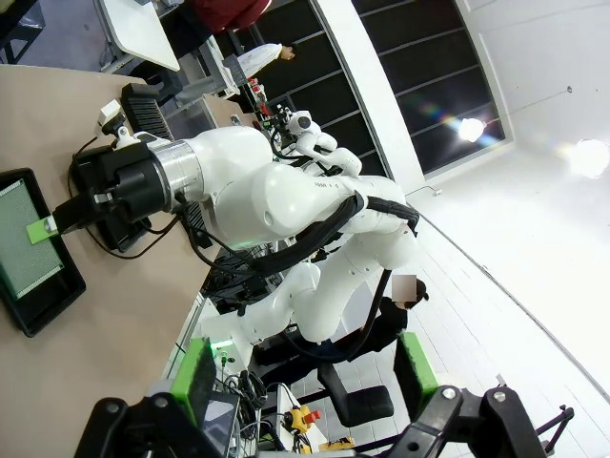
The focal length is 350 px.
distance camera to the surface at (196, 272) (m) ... 0.84
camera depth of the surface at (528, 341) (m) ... 2.13
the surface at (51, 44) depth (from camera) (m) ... 1.64
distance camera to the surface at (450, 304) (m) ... 2.89
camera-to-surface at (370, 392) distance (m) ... 2.53
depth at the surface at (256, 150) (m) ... 0.47
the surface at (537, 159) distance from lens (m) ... 3.97
